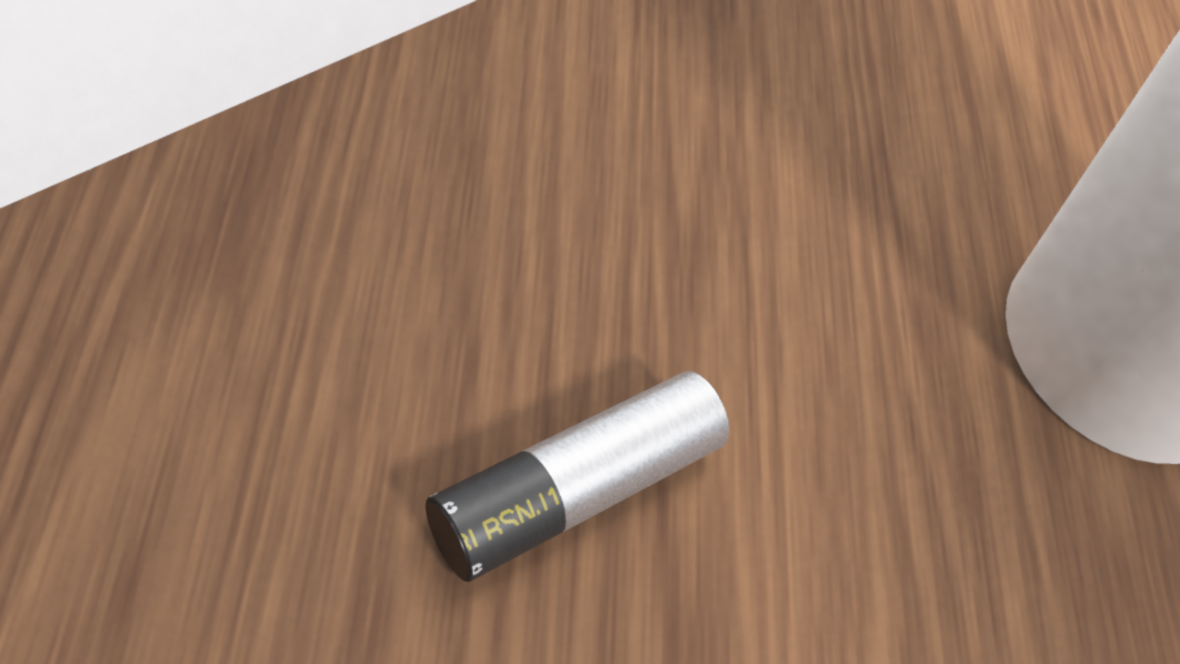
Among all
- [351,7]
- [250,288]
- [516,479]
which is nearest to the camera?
[516,479]

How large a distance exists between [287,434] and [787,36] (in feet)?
0.478

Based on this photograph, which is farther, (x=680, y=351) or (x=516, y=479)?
(x=680, y=351)

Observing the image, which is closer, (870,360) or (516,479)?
(516,479)

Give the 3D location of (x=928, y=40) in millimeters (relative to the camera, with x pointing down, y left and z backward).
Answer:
(-68, -79, -276)

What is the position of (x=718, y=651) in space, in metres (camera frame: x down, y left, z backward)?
(0.050, -0.020, -0.188)

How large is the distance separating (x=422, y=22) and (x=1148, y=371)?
0.154 m

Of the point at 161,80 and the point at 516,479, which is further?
the point at 161,80

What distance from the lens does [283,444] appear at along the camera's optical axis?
19.1 cm

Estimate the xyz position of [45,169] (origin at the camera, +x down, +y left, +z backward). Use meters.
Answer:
(-0.028, 0.093, -0.204)

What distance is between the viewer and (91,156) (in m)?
0.210

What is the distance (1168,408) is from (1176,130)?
2.06 inches

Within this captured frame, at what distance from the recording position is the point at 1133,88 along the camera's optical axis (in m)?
0.282

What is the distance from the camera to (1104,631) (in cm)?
20.3

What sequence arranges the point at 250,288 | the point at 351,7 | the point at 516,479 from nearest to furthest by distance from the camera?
the point at 516,479 → the point at 250,288 → the point at 351,7

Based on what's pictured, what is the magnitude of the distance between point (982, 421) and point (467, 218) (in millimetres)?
103

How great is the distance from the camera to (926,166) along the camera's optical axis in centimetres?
25.4

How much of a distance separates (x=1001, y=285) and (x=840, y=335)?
4.0 centimetres

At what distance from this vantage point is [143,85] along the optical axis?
205 millimetres

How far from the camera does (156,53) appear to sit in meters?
0.202

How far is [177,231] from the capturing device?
0.684ft

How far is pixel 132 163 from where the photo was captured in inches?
8.42
